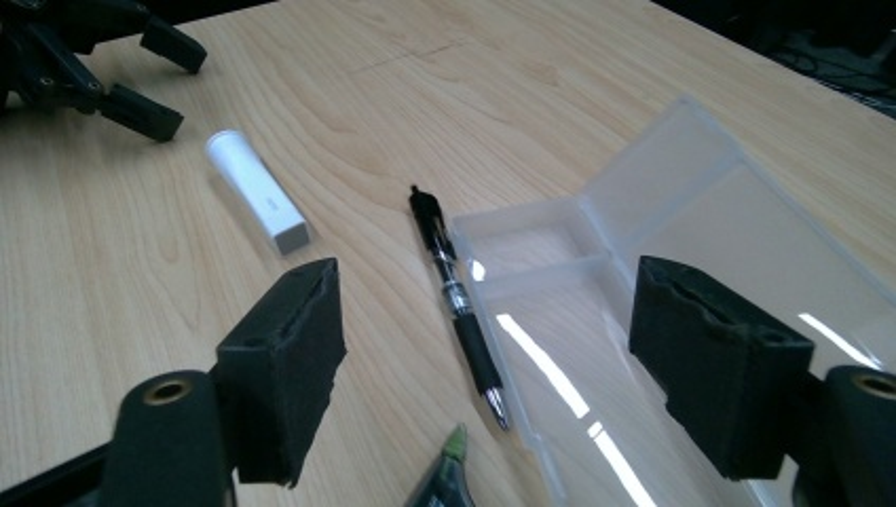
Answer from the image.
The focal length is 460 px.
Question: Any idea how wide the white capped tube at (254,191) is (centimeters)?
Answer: 1.9

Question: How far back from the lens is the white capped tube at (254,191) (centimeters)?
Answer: 24.8

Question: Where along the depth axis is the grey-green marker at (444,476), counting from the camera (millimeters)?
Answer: 170

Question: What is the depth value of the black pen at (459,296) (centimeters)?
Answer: 22.4

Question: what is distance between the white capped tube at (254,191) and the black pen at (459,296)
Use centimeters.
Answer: 12.5

